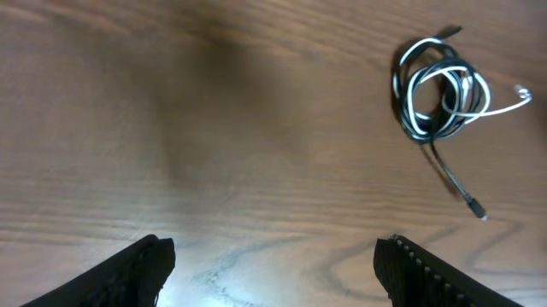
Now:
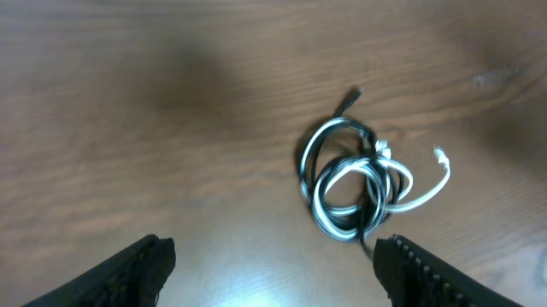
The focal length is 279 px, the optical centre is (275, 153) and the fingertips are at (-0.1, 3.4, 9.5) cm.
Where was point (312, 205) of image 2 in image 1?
[403, 98]
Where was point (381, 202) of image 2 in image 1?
[457, 109]
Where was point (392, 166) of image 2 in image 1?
[475, 78]
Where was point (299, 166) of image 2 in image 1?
[397, 63]
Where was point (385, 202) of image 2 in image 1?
[461, 109]
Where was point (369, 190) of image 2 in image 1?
[443, 104]
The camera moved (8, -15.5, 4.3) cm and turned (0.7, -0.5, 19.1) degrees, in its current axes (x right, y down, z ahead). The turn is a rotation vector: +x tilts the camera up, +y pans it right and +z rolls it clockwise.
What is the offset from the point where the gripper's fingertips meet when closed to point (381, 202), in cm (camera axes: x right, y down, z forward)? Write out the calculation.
Match in image 1: (457, 109)
Lens distortion: small
Corrected for the turn = (457, 109) rotated by (-0.7, 0.5, -19.1) degrees = (436, 55)
Parallax in y = 55 - 202 = -147 px
Pixels from centre = 55 - 153 = -98 px
Depth = (focal length · move down - pixels from centre · move ahead) / parallax = (279 · (-15.5) - (-98) · 4.3) / (-147) = (-4324.5 - (-421.4)) / (-147) = -3903.1 / (-147) = 26.6 cm
Right of the camera = (x - centre x) · depth / focal length = (381 - 275) · 26.6 / 279 = 10.1 cm
Down from the camera = (y - centre y) · depth / focal length = (202 - 153) · 26.6 / 279 = 4.7 cm
Offset = (right, down, depth) - fingertips = (10.1, 4.7, 26.6) - (-0.1, 3.4, 9.5) = (10.2, 1.3, 17.1) cm
Between the fingers? no
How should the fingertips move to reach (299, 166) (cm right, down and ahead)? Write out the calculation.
Match in image 1: (397, 63)
Lens distortion: small
Corrected for the turn = (397, 63) rotated by (-0.7, 0.5, -19.1) degrees = (364, 31)
Parallax in y = 31 - 166 = -135 px
Pixels from centre = 31 - 153 = -122 px
Depth = (focal length · move down - pixels from centre · move ahead) / parallax = (279 · (-15.5) - (-122) · 4.3) / (-135) = (-4324.5 - (-524.6)) / (-135) = -3799.9 / (-135) = 28.1 cm
Right of the camera = (x - centre x) · depth / focal length = (299 - 275) · 28.1 / 279 = 2.4 cm
Down from the camera = (y - centre y) · depth / focal length = (166 - 153) · 28.1 / 279 = 1.3 cm
Offset = (right, down, depth) - fingertips = (2.4, 1.3, 28.1) - (-0.1, 3.4, 9.5) = (2.5, -2.1, 18.6) cm
Between the fingers? no
